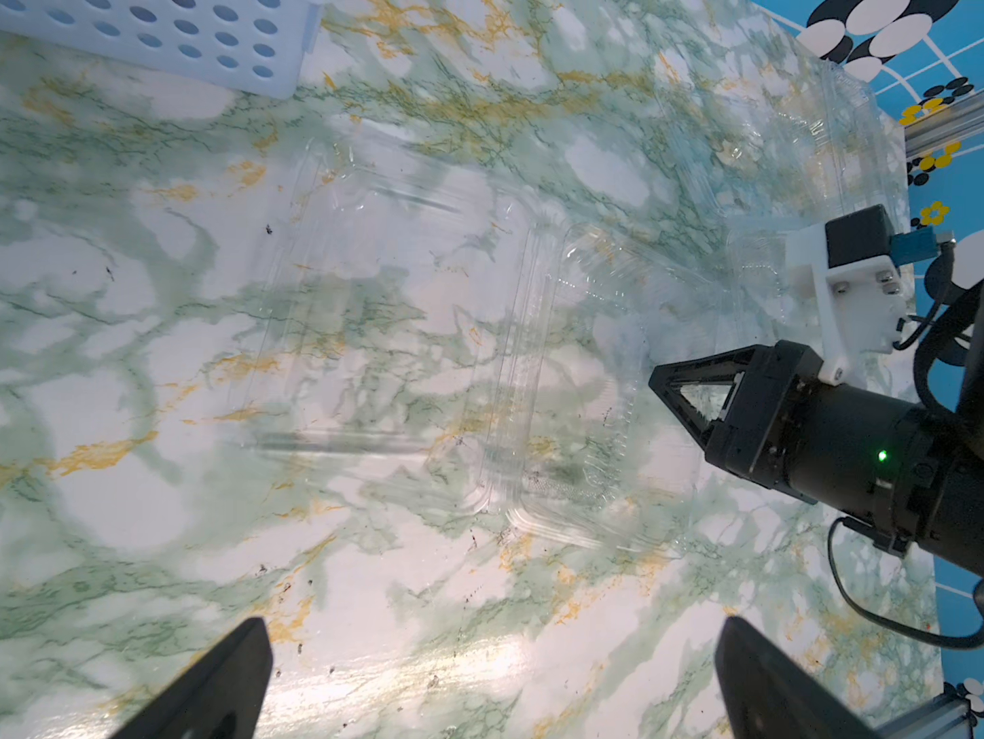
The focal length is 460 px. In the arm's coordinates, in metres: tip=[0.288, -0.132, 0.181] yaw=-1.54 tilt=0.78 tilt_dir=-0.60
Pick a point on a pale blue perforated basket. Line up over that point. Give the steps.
Pale blue perforated basket: at (239, 43)
Going straight down, the gripper lands at: (324, 527)
Gap right in the picture ~ -0.054 m
Gap up in the picture ~ 0.205 m
Picture right, in the arm's axes = (cos(yaw), sin(yaw)) = (cos(-1.54), sin(-1.54)) = (0.031, -1.000)
Picture up, in the arm's axes = (-sin(yaw), cos(yaw)) = (1.000, 0.031)
Move = gap right * picture right + gap up * picture up = -0.054 * (0.031, -1.000) + 0.205 * (1.000, 0.031) = (0.203, 0.060) m
Target = tip + move = (0.288, -0.132) + (0.203, 0.060) = (0.491, -0.072) m
Distance to move = sqrt(0.203**2 + 0.060**2) = 0.212 m
Lined up to begin with (within 0.02 m)? 0.212 >= 0.02, so no
